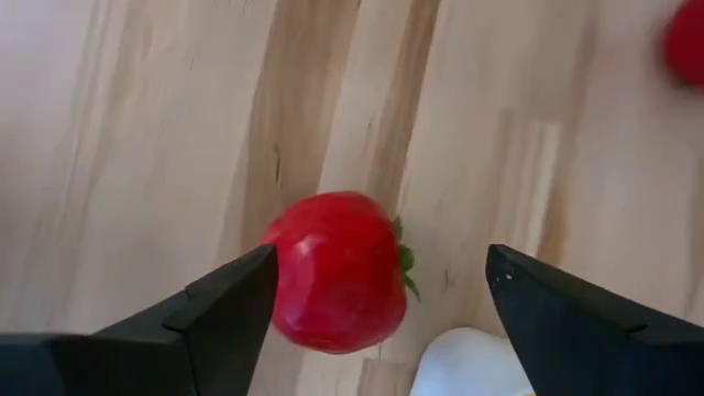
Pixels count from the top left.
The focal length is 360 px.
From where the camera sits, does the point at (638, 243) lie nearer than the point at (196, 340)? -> No
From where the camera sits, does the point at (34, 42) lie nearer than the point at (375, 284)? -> No
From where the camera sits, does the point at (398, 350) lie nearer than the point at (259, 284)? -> No
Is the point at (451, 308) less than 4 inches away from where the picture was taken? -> No
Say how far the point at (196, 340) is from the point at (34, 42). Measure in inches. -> About 8.0 inches
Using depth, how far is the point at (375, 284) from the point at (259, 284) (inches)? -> About 2.1 inches
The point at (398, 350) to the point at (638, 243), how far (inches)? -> About 6.3 inches
